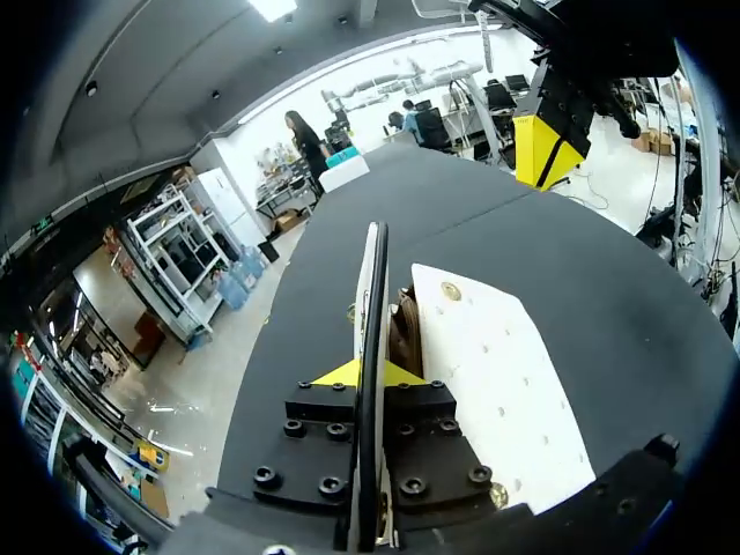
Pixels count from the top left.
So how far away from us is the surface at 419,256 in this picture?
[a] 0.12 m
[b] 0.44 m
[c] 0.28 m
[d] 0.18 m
b
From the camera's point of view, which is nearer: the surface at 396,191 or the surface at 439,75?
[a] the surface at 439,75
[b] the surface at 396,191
b
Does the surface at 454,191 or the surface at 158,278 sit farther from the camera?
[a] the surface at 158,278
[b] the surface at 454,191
a
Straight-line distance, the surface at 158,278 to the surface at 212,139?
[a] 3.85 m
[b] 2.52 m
a
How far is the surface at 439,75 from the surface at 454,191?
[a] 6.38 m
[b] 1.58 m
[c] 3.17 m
b
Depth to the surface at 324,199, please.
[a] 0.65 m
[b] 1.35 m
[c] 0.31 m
b
